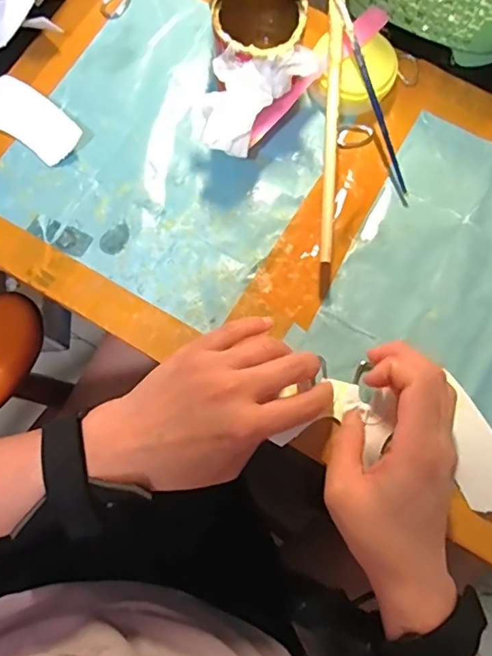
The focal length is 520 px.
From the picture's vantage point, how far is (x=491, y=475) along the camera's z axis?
339 millimetres

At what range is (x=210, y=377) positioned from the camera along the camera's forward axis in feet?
1.022

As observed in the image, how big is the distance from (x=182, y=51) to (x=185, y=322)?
0.748 ft

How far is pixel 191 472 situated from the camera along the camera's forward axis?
31.1 cm

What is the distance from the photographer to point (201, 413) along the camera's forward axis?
0.994ft

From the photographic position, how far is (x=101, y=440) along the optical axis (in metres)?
0.308

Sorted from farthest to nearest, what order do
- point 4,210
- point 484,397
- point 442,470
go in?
point 4,210
point 484,397
point 442,470

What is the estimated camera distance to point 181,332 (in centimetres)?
37.6

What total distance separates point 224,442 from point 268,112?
9.43 inches

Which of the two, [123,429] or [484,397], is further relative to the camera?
[484,397]

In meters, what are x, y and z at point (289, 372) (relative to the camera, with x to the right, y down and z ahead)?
(0.026, 0.027, 0.314)

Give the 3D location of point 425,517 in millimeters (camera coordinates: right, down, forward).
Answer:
(99, 104, 286)

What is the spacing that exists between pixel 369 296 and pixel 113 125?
0.799 ft

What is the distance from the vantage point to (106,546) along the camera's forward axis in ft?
1.651

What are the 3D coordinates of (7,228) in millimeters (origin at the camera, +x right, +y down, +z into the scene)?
(-182, -76, 392)

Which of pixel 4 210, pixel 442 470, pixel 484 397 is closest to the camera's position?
pixel 442 470

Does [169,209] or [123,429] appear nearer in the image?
[123,429]

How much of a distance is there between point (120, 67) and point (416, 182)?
258 mm

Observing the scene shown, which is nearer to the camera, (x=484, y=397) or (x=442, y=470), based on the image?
(x=442, y=470)

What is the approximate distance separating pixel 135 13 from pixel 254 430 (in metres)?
0.362

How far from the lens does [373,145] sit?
0.402m

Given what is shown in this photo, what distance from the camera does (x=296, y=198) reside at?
392 mm
